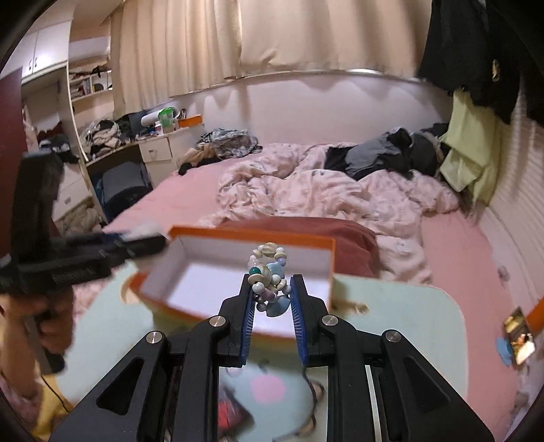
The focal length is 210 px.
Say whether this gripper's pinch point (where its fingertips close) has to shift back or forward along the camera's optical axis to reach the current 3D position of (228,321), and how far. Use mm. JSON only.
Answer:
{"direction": "back", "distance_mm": 54}

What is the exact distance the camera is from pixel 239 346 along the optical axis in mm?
67

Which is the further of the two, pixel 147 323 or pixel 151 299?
pixel 147 323

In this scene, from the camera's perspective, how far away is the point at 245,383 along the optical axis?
0.576 feet

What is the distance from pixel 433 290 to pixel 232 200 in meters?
0.595

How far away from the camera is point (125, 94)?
1330 mm

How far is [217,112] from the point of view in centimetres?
140.9

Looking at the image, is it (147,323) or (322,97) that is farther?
(322,97)

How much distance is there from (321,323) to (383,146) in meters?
1.061

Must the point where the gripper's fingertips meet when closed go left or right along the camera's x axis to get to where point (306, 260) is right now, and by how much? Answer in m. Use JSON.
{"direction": "right", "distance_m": 0.044}

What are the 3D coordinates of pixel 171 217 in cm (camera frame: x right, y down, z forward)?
(-44.1, -4.8, 85.7)

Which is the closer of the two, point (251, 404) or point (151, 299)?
point (251, 404)

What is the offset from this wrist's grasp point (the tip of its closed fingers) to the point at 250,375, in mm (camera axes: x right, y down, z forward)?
(-22, 121, 53)

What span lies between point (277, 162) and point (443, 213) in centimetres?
78.7

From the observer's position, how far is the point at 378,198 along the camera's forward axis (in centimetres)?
65.5

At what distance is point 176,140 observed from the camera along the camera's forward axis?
130.2 centimetres

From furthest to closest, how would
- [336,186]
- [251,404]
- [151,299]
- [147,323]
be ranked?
[336,186] → [147,323] → [151,299] → [251,404]

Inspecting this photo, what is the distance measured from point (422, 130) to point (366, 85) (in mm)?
428

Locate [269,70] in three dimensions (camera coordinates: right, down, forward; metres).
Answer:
(-0.009, -1.033, 1.091)

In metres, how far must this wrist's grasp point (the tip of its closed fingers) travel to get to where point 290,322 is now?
0.126

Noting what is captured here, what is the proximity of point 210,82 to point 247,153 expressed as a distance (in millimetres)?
637

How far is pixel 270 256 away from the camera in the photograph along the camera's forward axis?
0.142m

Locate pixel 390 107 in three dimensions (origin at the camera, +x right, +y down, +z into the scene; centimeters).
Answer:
(72.6, -72.8, 95.8)

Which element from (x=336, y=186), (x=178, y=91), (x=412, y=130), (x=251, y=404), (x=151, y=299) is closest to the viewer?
(x=251, y=404)

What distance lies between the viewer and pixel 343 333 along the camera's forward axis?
2.63 inches

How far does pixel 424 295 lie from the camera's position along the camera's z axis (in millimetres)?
218

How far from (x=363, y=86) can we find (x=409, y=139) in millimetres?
450
